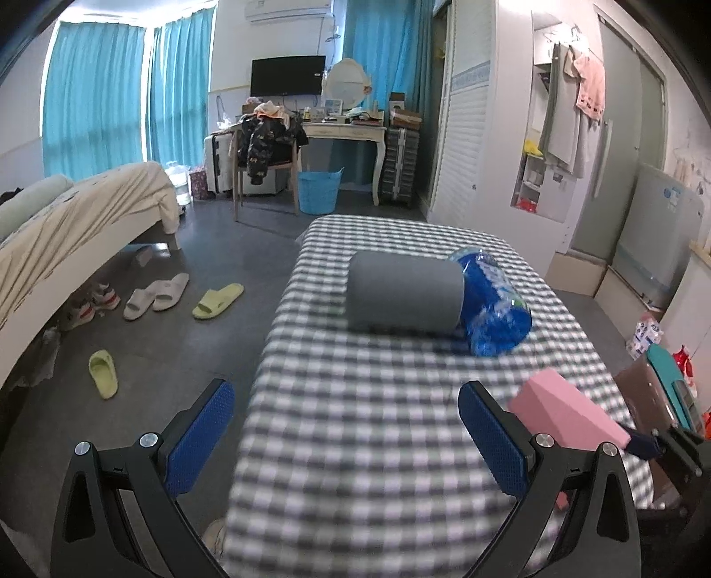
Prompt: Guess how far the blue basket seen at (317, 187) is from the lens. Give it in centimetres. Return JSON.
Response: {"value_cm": 184.4}

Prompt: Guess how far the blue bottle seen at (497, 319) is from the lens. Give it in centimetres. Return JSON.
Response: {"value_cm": 21.1}

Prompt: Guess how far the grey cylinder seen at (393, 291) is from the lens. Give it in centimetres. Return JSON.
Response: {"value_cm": 22.9}

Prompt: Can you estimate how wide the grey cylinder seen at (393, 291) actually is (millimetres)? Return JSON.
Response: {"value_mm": 66}

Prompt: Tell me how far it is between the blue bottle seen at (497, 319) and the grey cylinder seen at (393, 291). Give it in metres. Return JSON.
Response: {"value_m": 0.095}

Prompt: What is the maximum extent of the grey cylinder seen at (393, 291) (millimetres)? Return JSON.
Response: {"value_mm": 103}

